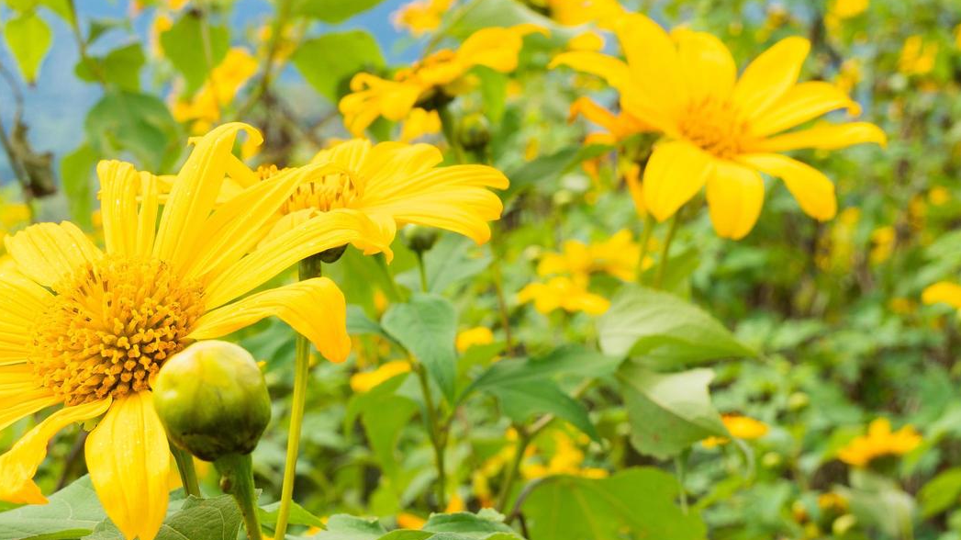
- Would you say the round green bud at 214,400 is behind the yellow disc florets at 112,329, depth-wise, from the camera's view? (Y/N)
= N.
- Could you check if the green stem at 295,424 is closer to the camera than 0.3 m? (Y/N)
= Y.
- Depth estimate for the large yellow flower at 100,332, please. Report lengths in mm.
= 208
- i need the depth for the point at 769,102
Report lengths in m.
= 0.338
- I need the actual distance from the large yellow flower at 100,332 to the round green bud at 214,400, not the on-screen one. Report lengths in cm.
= 4.4
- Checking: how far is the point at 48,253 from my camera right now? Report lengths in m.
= 0.240
